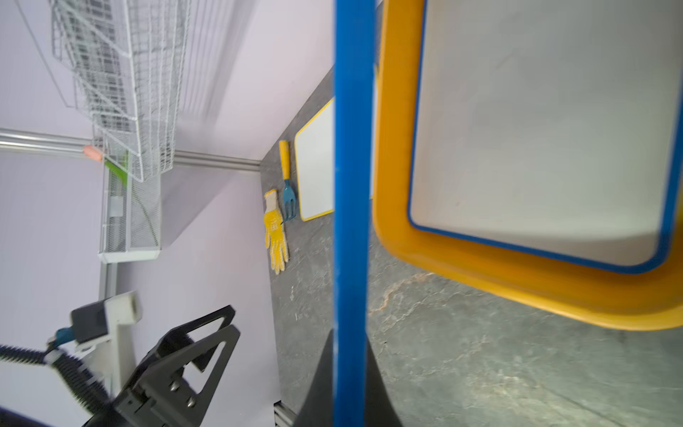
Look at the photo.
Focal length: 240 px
(1) what depth is the boxed board at (536, 129) at
Solution: ~21.7cm
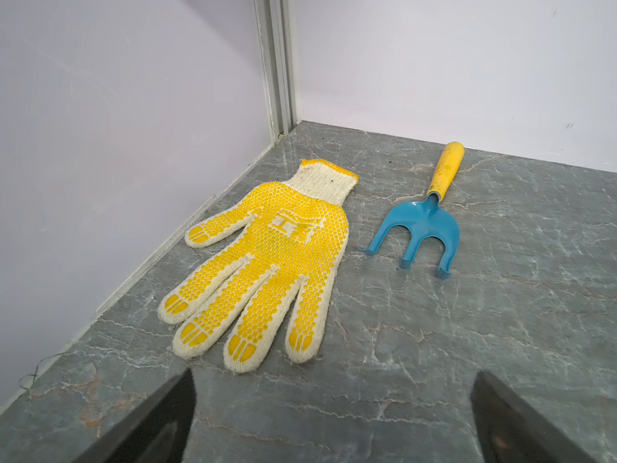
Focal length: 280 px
(2) what depth is the blue hand rake at (425, 225) at
Solution: ~26.8cm
